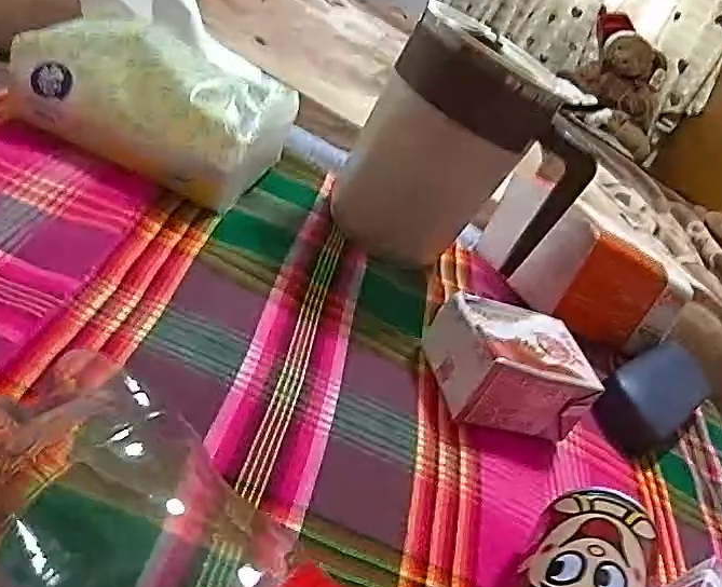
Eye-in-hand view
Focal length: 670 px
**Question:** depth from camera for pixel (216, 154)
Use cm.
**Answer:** 29.8

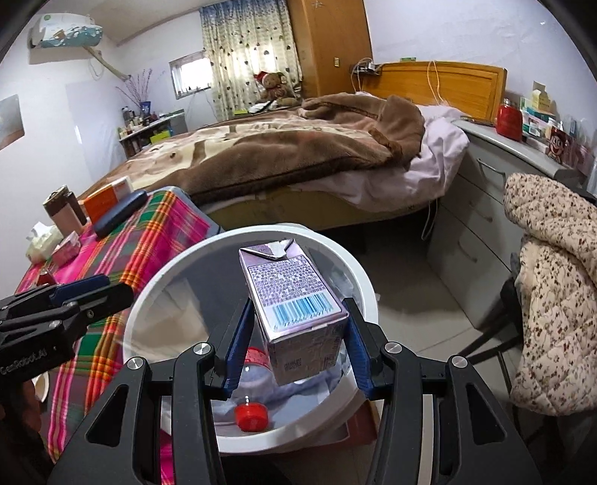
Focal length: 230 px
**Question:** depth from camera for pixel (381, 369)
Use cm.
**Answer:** 6.9

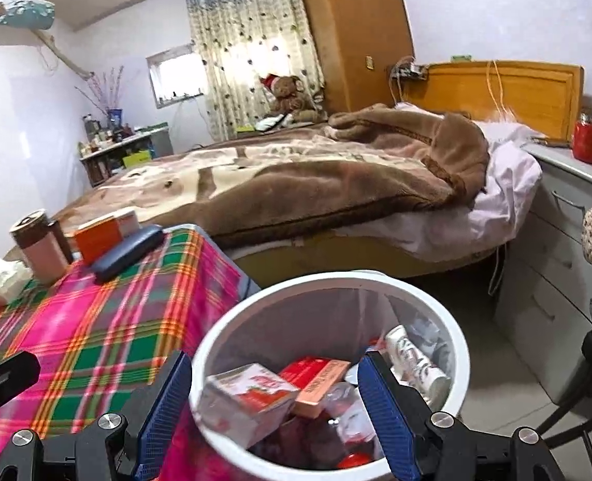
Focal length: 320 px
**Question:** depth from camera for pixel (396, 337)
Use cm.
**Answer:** 26.9

